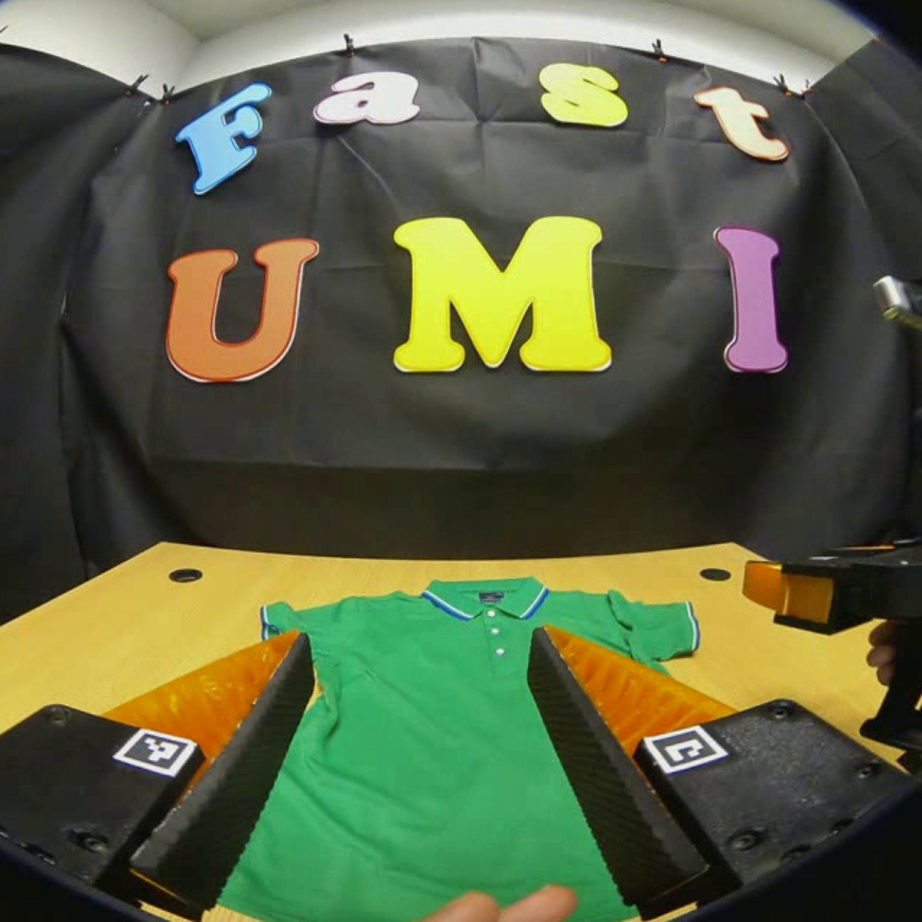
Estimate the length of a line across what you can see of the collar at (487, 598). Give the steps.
Physical size ≈ 14.9 cm
Opposite edges: (429, 600), (546, 597)
Size in pixels = √((546 - 429)² + (600 - 597)²) = 117 px
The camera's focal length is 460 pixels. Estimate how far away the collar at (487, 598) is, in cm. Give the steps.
Distance from the camera = focal length · physical size / size in pixels = 460 · 14.9 / 117 = 58.6 cm
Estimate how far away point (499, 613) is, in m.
0.516
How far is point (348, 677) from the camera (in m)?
0.384
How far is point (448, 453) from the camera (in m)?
0.710
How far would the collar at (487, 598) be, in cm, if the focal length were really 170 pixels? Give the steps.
Distance from the camera = focal length · physical size / size in pixels = 170 · 14.9 / 117 = 21.6 cm
